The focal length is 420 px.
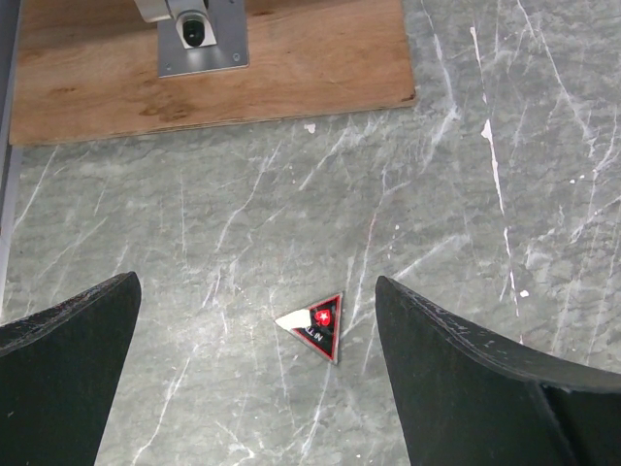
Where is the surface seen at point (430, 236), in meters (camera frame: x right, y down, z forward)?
(0.113, 0.003, 0.413)

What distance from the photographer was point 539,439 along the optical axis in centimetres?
6.2

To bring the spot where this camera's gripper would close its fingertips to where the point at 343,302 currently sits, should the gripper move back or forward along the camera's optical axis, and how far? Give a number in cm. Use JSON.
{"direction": "forward", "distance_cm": 25.1}

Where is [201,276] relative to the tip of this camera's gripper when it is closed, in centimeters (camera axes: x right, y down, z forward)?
(-8.8, 2.4, 25.7)

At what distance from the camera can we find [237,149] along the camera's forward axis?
437 mm

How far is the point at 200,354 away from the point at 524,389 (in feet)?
1.189

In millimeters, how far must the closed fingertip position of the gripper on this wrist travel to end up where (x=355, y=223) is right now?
277

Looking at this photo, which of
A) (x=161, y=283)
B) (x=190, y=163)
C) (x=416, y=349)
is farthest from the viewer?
(x=190, y=163)

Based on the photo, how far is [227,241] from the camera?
1.357ft

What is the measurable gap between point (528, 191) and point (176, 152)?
356 mm

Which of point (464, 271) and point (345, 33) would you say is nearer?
point (464, 271)

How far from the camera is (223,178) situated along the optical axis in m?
0.430

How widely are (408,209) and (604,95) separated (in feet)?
0.762

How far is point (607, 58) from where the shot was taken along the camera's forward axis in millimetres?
456

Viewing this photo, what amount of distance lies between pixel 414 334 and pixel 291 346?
0.292m

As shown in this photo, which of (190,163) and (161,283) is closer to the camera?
(161,283)

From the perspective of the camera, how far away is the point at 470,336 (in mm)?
95

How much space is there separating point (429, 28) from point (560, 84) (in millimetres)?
145

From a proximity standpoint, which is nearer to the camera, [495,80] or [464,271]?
[464,271]

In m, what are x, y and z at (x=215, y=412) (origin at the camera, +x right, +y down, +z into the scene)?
(-0.087, 0.164, 0.376)

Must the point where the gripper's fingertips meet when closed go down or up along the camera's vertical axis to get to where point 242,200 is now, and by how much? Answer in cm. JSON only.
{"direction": "up", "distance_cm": 5.2}

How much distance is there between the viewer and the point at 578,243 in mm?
410

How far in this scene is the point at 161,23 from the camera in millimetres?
457

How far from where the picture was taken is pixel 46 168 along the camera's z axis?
1.429 feet

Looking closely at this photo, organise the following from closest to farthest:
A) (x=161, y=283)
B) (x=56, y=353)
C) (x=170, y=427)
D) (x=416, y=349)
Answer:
(x=56, y=353), (x=416, y=349), (x=170, y=427), (x=161, y=283)

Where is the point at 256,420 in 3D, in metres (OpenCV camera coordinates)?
(-0.049, 0.170, 0.374)

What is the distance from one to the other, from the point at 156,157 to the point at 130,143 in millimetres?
36
